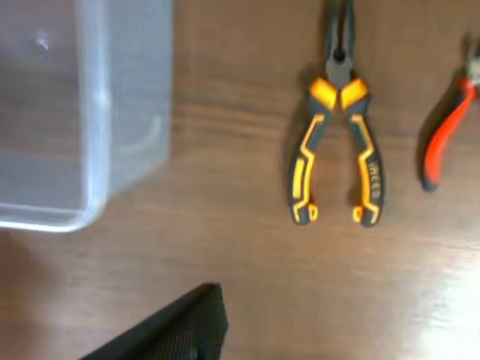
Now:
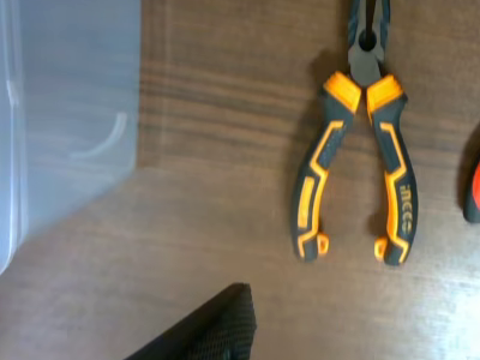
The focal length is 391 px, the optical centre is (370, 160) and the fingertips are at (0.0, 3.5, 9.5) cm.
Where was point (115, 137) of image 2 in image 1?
[154, 135]
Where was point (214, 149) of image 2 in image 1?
[227, 142]
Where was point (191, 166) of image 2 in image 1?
[210, 155]
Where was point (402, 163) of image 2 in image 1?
[370, 145]
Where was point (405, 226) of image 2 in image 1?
[375, 194]
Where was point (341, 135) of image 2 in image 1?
[323, 126]
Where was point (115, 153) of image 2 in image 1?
[154, 146]
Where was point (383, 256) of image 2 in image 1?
[360, 219]
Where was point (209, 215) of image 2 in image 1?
[224, 193]
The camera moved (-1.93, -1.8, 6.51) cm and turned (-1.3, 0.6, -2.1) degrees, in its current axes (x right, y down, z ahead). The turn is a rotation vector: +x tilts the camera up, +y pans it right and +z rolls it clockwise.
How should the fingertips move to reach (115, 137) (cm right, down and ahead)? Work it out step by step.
Same point in image 1: (154, 135)
Lens distortion: small
Corrected for the turn = (154, 135) rotated by (1.3, -0.6, 2.1) degrees = (149, 118)
Parallax in x = 149 − 115 = 34 px
Pixels from centre = 149 − 370 = -221 px
Depth = (focal length × move right − pixels from centre × move ahead) ÷ parallax = (391 × (-1.93) − (-221) × 6.51) ÷ 34 = (-754.63 − (-1438.71)) ÷ 34 = 684.08 ÷ 34 = 20.1 cm
Right of the camera ≈ -13.3 cm
Down from the camera ≈ -1.2 cm
From the fingertips = (right, down, depth) − fingertips = (-13.3, -1.2, 20.1) − (0.0, 3.5, 9.5) = (-13.3, -4.7, 10.6) cm
Between the fingers? no
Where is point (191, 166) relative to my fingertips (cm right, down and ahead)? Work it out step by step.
Same point in image 1: (210, 155)
Lens distortion: small
Corrected for the turn = (210, 155) rotated by (1.3, -0.6, 2.1) degrees = (206, 140)
Parallax in y = 140 − 166 = -26 px
Pixels from centre = 140 − 160 = -20 px
Depth = (focal length × move down − pixels from centre × move ahead) ÷ parallax = (391 × (-1.8) − (-20) × 6.51) ÷ (-26) = (-703.8 − (-130.2)) ÷ (-26) = -573.6 ÷ (-26) = 22.1 cm
Right of the camera = (x − centre x) × depth ÷ focal length = (191 − 370) × 22.1 ÷ 391 = -10.1 cm
Down from the camera = (y − centre y) × depth ÷ focal length = (166 − 160) × 22.1 ÷ 391 = 0.3 cm
From the fingertips = (right, down, depth) − fingertips = (-10.1, 0.3, 22.1) − (0.0, 3.5, 9.5) = (-10.1, -3.2, 12.6) cm
Between the fingers? no
